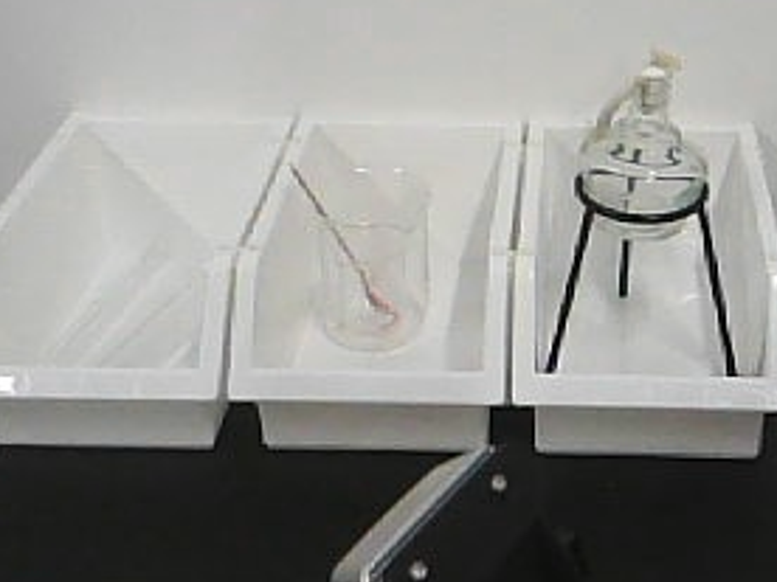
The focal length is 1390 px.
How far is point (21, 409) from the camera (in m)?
0.80
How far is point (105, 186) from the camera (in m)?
0.96
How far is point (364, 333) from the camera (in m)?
0.91
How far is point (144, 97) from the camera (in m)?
0.95
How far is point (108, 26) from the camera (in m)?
0.93
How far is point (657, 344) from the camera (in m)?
0.90
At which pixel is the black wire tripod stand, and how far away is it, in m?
(699, 212), 0.953 m
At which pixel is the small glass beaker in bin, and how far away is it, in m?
(378, 220), 0.965 m
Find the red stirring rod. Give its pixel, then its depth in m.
(384, 305), 0.921 m
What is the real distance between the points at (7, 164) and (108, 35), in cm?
13.6
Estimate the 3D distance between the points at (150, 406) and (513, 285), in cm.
21.8
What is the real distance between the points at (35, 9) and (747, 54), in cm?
47.9
